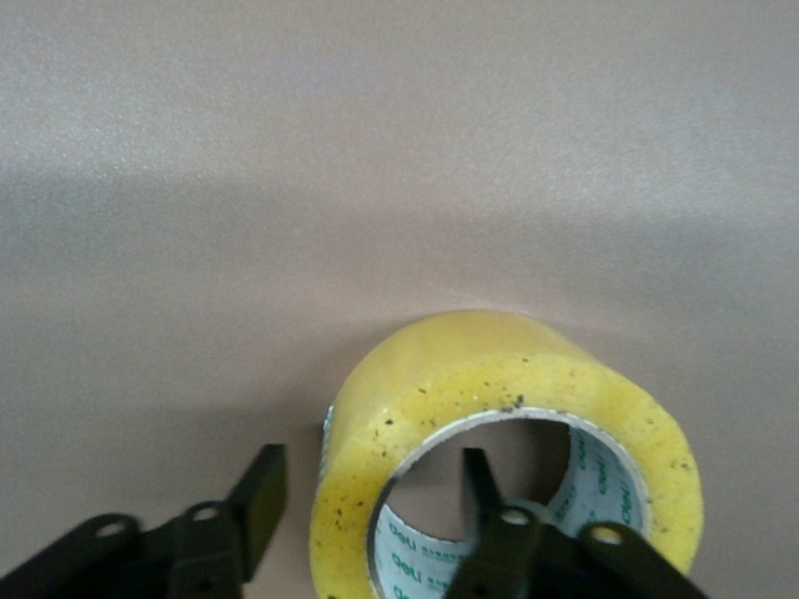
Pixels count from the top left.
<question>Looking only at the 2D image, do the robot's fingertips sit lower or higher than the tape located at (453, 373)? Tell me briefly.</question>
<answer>The robot's fingertips are lower in the 2D image.</answer>
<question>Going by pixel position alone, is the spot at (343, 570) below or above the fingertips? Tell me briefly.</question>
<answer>The spot at (343, 570) appears below the fingertips in the image.</answer>
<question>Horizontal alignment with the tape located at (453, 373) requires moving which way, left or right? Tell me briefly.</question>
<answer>Aligning the TCP with the tape located at (453, 373) requires a shift to the right.</answer>
